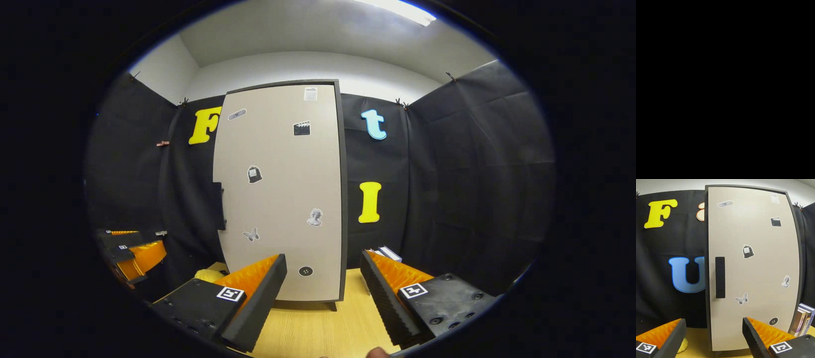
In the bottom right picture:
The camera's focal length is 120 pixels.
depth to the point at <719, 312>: 40.1 centimeters.
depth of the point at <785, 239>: 42.0 centimeters.
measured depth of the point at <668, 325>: 12.7 centimeters.
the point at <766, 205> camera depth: 41.0 centimeters.
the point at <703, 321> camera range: 88.2 centimeters.
